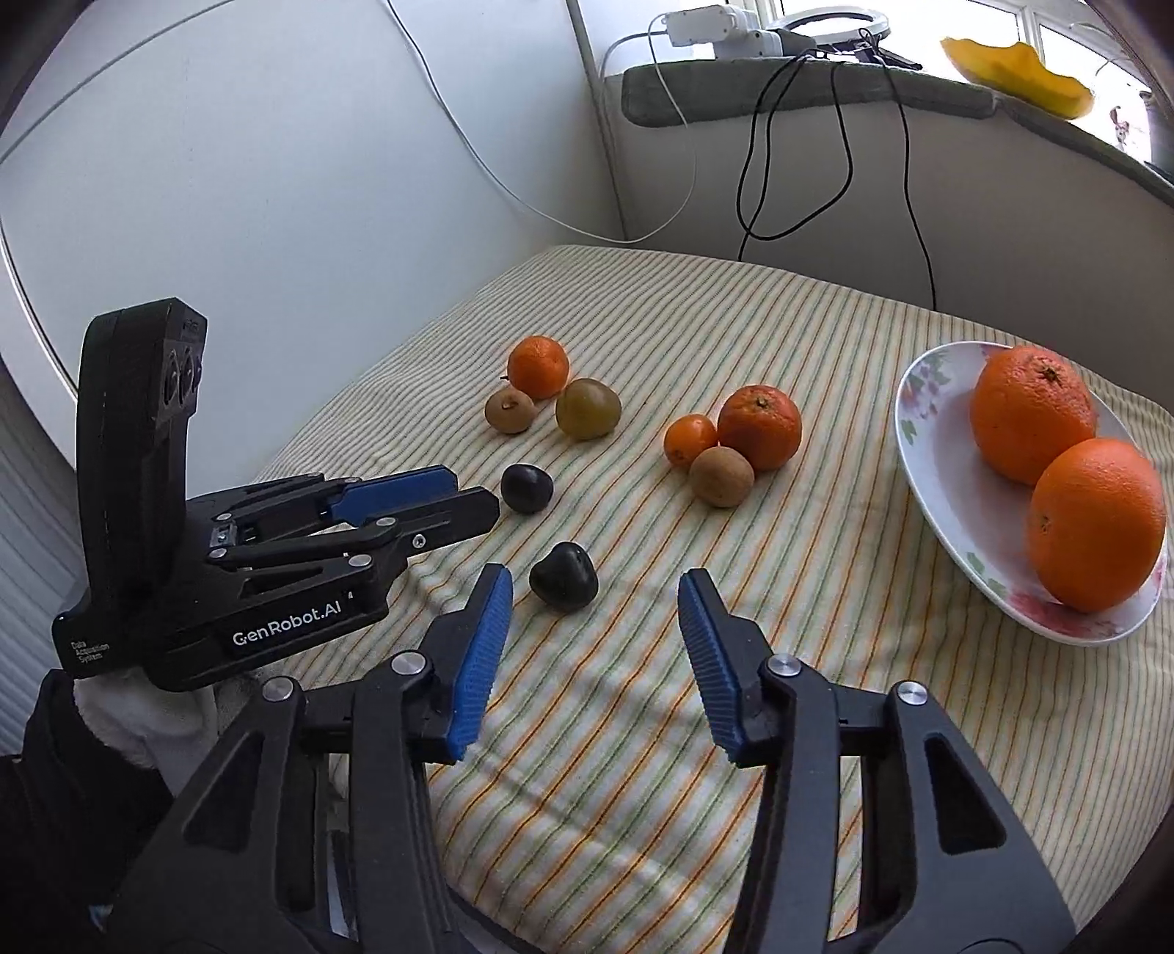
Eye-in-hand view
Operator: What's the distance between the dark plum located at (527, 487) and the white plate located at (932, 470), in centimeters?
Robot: 18.2cm
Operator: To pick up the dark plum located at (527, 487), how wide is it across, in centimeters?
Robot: 2.5cm
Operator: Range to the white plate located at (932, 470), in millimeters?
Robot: 153mm
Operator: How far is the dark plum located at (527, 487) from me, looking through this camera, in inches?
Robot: 8.0in
